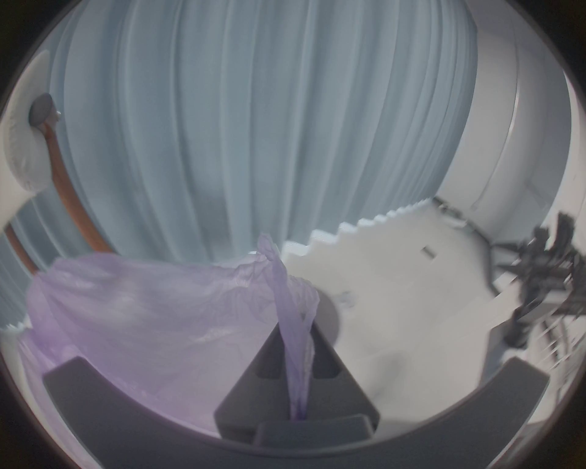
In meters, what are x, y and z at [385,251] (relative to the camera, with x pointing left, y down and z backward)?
(-0.595, 0.109, -0.918)

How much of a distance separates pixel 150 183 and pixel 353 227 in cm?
104.6

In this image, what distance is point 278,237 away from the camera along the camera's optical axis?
65.0 cm

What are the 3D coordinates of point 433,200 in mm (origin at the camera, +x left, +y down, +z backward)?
(-1985, -480, -1735)

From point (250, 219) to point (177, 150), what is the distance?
1.175 feet

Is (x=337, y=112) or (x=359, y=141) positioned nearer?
(x=337, y=112)

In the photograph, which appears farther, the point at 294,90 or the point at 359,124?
the point at 359,124

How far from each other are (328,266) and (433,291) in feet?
2.261

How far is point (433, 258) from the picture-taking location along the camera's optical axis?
920 millimetres

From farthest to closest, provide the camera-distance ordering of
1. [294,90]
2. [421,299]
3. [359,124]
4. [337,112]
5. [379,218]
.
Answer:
[379,218] > [421,299] > [359,124] > [337,112] > [294,90]

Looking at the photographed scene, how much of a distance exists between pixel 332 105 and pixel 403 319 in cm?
92.4

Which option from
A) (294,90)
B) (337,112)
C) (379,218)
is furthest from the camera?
(379,218)

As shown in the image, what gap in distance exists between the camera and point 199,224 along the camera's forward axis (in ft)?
1.631

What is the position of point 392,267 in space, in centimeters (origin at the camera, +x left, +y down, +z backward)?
(-59.3, 19.3, -83.0)

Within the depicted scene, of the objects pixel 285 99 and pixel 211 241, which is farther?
pixel 211 241

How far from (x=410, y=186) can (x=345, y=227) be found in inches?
28.04

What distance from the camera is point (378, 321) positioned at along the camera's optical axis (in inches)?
23.19

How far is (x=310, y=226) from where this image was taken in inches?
29.04

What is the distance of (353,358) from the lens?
47.0cm

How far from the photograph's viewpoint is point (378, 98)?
45.1 centimetres

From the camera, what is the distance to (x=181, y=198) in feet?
1.323

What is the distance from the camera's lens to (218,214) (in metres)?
0.470

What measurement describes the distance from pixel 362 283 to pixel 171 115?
96.4 cm
